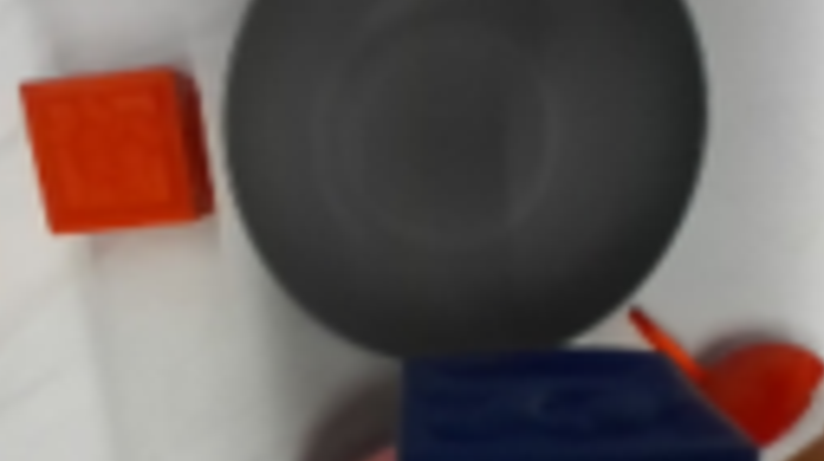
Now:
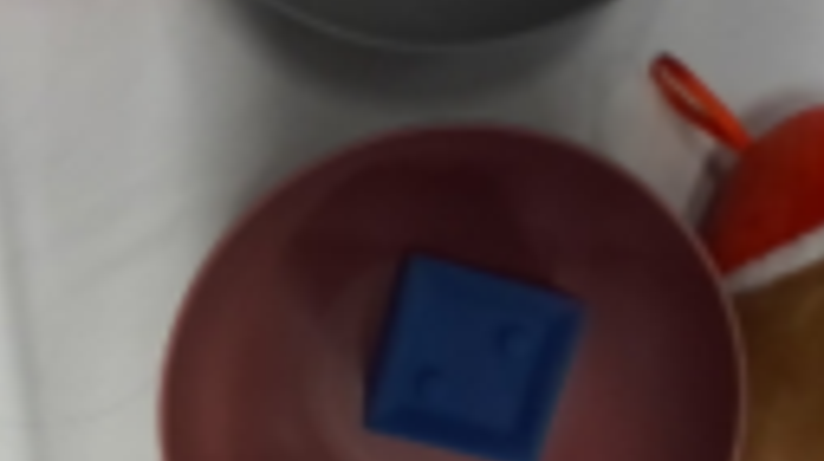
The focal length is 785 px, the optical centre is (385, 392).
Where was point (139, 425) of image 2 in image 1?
out of view
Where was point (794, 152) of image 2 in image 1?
[736, 385]
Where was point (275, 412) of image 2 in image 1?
out of view
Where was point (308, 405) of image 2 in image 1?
out of view
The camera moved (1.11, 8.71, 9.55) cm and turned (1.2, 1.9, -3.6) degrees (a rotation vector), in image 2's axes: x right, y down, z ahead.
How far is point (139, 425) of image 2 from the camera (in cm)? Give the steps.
Same point in image 1: out of view, so can't triangulate
Estimated depth ≈ 28.3 cm
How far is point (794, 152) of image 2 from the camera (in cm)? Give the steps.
Same point in image 1: (736, 385)
Lens distortion: small
With the camera's turn undone = (736, 385) rotated by (-1.2, -1.9, 3.6) degrees = (705, 422)
Parallax in y = 422 - 152 = 270 px
Pixels from centre = 422 - 392 = 30 px
Depth = (focal length × move down - pixels from centre × move ahead) / parallax = (785 × 8.71 - 30 × 9.55) / 270 = (6837.35 - 286.5) / 270 = 6550.85 / 270 = 24.3 cm
